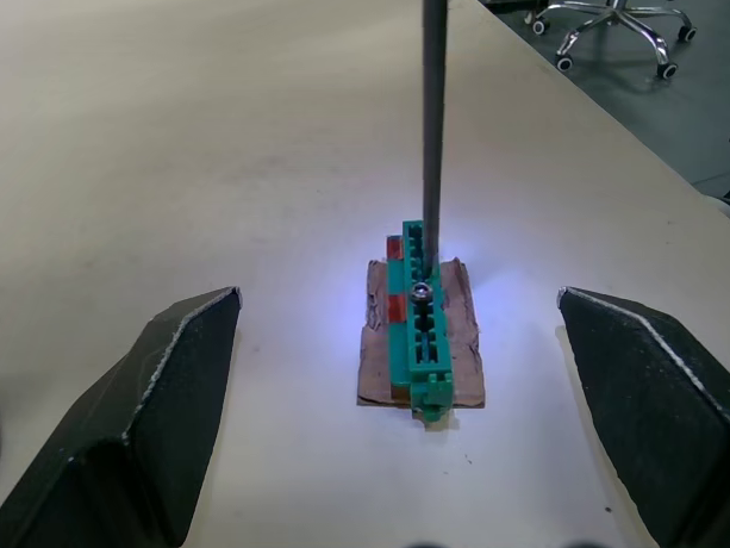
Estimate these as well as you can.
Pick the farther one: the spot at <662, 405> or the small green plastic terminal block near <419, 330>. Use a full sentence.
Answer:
Of the spot at <662, 405> and the small green plastic terminal block near <419, 330>, the one sitting further away is the small green plastic terminal block near <419, 330>.
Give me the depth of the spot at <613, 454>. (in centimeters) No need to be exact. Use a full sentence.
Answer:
Measured from the camera, the spot at <613, 454> is 9 centimeters away.
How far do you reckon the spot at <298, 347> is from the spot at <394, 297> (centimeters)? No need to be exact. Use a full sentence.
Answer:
The 3D distance between the spot at <298, 347> and the spot at <394, 297> comes to 3 centimeters.
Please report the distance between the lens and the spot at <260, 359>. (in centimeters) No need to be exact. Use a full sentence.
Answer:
The spot at <260, 359> lies at roughly 11 centimeters from the camera.
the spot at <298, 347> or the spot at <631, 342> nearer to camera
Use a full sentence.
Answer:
Looking at the spot at <298, 347> and the spot at <631, 342>, what sits nearer the lens is the spot at <631, 342>.
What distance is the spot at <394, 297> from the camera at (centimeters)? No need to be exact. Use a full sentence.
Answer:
Along the camera's viewing axis, the spot at <394, 297> is 11 centimeters out.
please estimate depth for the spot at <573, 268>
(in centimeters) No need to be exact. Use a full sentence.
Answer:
In this image, the depth of the spot at <573, 268> is roughly 12 centimeters.
